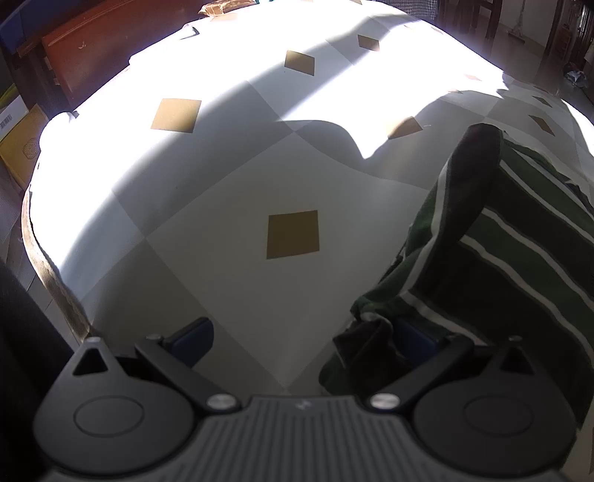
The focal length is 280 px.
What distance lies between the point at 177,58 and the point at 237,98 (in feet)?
0.379

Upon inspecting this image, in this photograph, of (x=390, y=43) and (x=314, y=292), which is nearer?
(x=314, y=292)

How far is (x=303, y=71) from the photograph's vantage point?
305mm

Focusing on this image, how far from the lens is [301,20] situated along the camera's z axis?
34.1 cm

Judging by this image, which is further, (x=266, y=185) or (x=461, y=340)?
(x=266, y=185)

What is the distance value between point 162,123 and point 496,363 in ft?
0.979

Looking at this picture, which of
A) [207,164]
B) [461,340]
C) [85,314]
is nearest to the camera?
[461,340]

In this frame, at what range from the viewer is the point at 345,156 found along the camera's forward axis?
0.886 ft

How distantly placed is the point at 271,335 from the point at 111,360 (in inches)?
4.91

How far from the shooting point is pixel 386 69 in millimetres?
352

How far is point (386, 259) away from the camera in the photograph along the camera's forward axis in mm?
189

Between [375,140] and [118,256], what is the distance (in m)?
0.281

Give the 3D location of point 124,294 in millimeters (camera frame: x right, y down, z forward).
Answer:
(-141, 31, 185)

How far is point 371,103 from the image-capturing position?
312 mm

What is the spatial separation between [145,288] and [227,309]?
0.070 m

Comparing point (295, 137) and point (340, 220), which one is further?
point (295, 137)

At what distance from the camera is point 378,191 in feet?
0.769

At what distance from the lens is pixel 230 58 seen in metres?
0.270

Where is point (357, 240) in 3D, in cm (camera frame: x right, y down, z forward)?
(4.2, -1.2, 21.2)

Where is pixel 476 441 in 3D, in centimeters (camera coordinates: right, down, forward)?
(3.8, 4.0, 4.1)

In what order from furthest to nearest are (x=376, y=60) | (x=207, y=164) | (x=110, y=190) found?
(x=376, y=60), (x=207, y=164), (x=110, y=190)

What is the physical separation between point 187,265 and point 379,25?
574 mm

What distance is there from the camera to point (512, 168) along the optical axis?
0.493ft
